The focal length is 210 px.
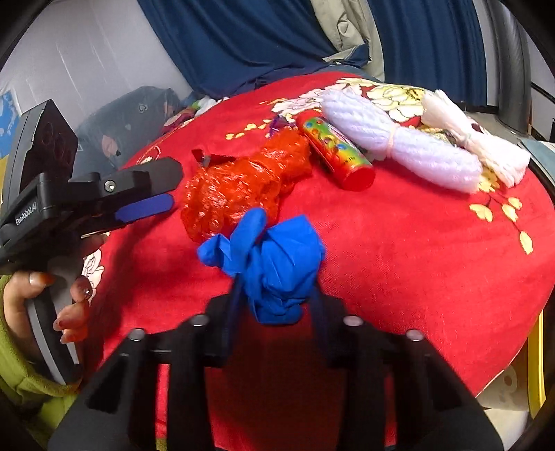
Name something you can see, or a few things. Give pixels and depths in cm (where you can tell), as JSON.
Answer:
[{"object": "red net bag", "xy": [236, 194]}, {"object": "red floral blanket", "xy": [416, 257], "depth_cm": 10.2}, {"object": "blue crumpled wad", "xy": [273, 257], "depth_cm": 10.3}]

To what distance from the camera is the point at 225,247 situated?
11.9 centimetres

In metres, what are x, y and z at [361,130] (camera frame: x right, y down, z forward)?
(0.069, -0.079, 0.151)

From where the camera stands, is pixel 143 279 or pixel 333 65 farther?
pixel 333 65

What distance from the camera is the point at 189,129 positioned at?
0.47 meters

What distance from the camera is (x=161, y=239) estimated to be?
19.5cm

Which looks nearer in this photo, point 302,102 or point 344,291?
point 344,291

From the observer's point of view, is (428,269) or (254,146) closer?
(428,269)

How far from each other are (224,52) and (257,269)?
1688 millimetres

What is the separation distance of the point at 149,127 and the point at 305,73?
117.6 cm

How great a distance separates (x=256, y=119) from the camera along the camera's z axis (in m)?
0.34

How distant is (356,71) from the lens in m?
0.86

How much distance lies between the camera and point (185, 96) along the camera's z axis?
150.1 cm

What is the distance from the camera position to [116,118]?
100.7cm

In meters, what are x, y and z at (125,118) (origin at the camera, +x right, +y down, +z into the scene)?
(-1.060, -0.771, 1.071)

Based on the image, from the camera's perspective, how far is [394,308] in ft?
0.30

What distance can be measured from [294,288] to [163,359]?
6.7 cm

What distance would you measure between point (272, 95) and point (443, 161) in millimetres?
456
